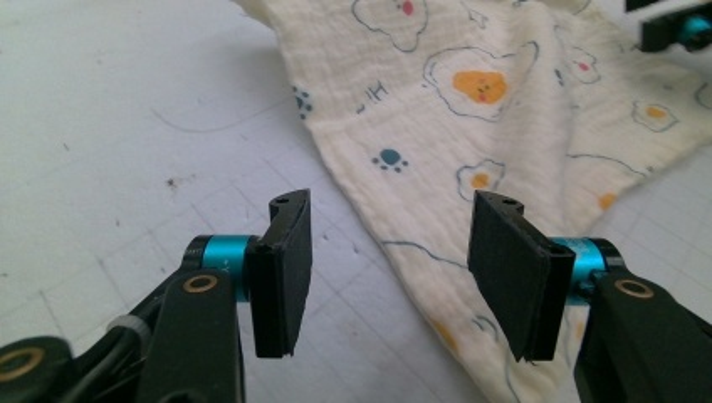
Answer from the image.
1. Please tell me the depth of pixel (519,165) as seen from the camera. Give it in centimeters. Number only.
17.9
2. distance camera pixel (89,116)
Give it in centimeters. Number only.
18.3
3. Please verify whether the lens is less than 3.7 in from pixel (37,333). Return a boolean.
false
